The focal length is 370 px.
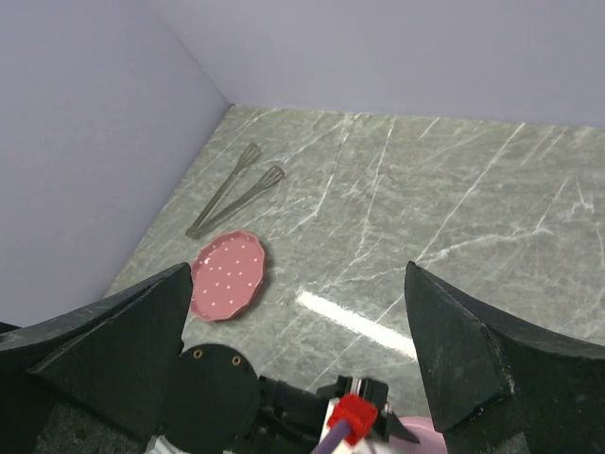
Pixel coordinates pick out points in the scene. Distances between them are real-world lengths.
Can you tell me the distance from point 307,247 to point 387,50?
1.256 feet

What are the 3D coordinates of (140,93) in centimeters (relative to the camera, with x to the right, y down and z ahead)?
(-42.2, -32.9, 92.1)

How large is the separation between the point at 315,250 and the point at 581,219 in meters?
0.42

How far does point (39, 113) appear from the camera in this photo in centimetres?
77.4

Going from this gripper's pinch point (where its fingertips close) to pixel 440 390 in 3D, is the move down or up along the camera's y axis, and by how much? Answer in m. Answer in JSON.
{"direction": "down", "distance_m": 0.029}

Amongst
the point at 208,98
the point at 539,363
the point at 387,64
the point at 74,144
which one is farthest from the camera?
the point at 208,98

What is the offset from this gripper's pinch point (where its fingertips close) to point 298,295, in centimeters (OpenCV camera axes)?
(-1.5, 10.8, 51.8)

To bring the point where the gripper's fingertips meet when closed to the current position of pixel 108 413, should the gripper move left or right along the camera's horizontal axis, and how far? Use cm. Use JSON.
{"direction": "left", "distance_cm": 4.3}

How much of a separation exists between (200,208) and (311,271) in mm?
385

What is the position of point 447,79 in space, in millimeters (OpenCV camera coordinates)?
(240, -252, 642)

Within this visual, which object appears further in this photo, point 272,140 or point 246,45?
point 272,140

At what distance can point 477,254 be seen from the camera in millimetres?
558

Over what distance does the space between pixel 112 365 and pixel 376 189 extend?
0.65 meters

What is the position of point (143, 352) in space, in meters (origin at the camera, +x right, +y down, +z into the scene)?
(-0.048, 0.037, 0.106)

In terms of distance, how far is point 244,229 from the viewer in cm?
81.4

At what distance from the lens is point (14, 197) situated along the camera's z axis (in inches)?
30.50

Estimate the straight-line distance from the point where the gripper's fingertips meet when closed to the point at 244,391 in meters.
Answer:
0.10

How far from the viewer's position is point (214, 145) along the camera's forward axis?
3.401 ft

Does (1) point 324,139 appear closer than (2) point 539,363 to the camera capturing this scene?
No

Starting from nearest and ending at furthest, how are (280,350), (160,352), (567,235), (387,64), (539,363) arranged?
(539,363), (160,352), (567,235), (280,350), (387,64)

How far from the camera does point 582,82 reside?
1.735 feet

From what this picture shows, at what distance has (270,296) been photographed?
694 millimetres

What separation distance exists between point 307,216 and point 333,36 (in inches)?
13.47

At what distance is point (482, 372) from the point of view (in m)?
0.08

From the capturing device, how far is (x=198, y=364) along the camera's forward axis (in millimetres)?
206

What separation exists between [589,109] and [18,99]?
3.392 ft

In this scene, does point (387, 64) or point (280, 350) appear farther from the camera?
point (387, 64)
